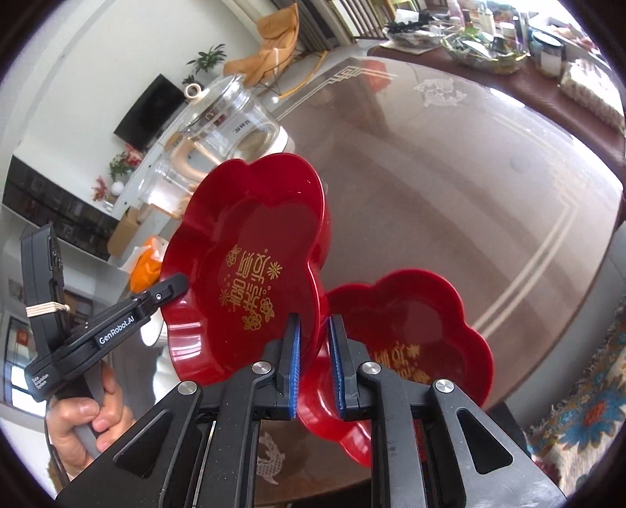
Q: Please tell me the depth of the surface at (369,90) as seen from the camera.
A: About 15.5 in from the camera.
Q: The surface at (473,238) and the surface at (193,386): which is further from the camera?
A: That would be the surface at (473,238).
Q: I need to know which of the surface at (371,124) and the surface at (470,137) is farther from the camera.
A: The surface at (371,124) is more distant.
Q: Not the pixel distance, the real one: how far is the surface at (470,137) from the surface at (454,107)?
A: About 3.1 in.
